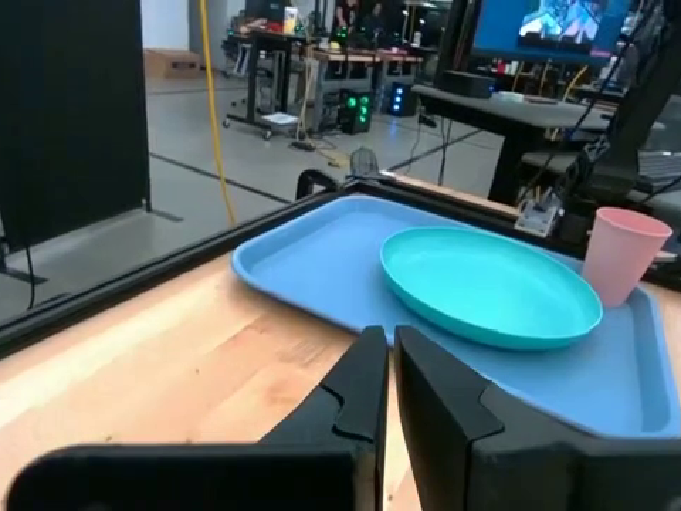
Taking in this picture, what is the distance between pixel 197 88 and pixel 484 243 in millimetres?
5437

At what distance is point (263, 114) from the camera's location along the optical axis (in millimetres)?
4555

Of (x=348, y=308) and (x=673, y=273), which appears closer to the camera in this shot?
(x=348, y=308)

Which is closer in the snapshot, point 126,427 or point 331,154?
point 126,427

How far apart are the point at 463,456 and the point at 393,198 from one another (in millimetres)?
760

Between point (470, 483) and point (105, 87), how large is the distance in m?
2.52

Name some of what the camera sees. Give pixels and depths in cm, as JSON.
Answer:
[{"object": "pink cup", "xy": [626, 253], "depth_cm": 52.4}, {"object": "tray", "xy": [311, 256], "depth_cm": 56.9}]

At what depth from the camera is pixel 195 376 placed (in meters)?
0.36

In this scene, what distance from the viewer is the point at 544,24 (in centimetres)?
118.7

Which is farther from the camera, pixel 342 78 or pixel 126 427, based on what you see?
pixel 342 78

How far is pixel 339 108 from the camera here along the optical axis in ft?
15.05

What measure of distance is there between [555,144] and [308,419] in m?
1.17

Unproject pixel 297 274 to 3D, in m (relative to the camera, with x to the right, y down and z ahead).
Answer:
(-0.049, 0.022, 0.524)

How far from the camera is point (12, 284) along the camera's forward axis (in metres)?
1.77

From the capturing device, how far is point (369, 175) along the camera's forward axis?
0.88 metres

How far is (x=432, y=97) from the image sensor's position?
50.24 inches

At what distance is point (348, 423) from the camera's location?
0.06 m

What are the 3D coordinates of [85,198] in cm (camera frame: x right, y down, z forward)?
(-123.7, -27.9, 222.5)
